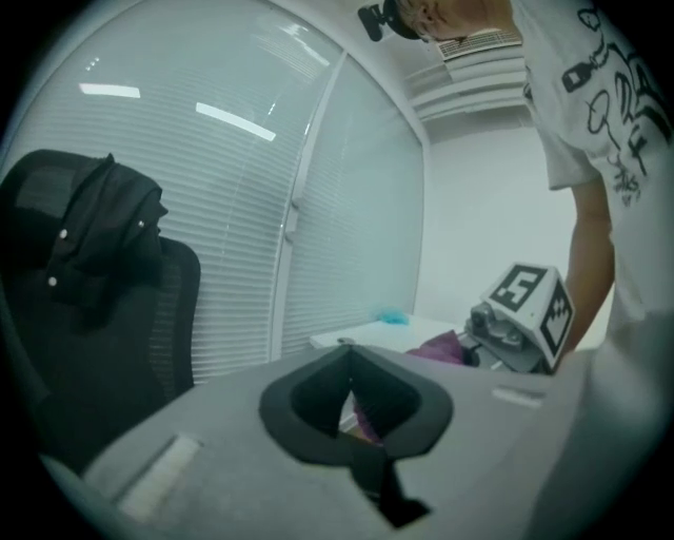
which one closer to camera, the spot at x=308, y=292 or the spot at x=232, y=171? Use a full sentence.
Of the spot at x=308, y=292 and the spot at x=232, y=171, the one in front from the camera's view is the spot at x=232, y=171.
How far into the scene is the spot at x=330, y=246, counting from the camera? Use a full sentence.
Along the camera's viewing axis, the spot at x=330, y=246 is 23.7 inches out.
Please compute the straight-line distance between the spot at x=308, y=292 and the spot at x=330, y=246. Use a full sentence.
The spot at x=330, y=246 lies at a distance from the spot at x=308, y=292 of about 7.6 inches.
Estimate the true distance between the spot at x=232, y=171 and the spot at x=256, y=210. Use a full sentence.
A straight line from the spot at x=232, y=171 to the spot at x=256, y=210 would be 5.2 inches long.
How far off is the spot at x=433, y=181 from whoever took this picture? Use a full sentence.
Seen from the camera, the spot at x=433, y=181 lies at a depth of 53.7 inches.
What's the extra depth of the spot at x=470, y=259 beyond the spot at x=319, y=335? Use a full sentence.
How much farther the spot at x=470, y=259 is than the spot at x=319, y=335 from the camera: 20.1 inches.
